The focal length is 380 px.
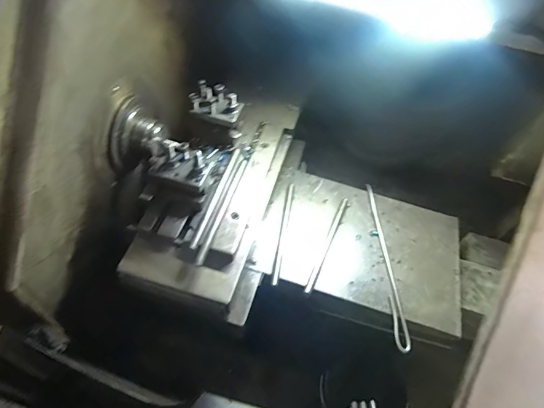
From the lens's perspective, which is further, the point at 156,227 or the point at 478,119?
the point at 478,119

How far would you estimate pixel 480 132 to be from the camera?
112.7cm

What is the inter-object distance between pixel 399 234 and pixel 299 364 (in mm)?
362

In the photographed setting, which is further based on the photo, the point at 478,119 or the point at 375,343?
the point at 478,119

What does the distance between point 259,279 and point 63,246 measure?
350 mm

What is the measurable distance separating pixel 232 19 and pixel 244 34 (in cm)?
5.1

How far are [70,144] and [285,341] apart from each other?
58.3cm

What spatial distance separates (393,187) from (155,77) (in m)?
0.829

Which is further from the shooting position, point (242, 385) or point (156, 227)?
point (242, 385)

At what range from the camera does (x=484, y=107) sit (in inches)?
43.02

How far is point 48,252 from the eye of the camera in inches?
24.04

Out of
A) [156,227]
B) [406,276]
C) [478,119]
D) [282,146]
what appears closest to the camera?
[156,227]

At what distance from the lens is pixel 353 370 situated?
2.613ft

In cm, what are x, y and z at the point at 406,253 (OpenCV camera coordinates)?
(28.9, 10.6, 81.5)

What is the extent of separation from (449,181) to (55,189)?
43.18 inches

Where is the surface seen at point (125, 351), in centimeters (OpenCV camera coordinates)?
(-30.3, 30.5, 78.3)

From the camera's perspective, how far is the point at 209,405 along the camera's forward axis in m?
0.806

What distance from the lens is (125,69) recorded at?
68.4 cm

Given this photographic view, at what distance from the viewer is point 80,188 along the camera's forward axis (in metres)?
0.645

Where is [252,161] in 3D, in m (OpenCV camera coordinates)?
(-0.040, -0.089, 0.803)

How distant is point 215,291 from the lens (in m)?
0.644

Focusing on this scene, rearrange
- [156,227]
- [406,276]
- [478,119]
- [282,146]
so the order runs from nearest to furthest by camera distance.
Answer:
[156,227] < [406,276] < [282,146] < [478,119]

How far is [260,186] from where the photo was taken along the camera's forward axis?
777 millimetres
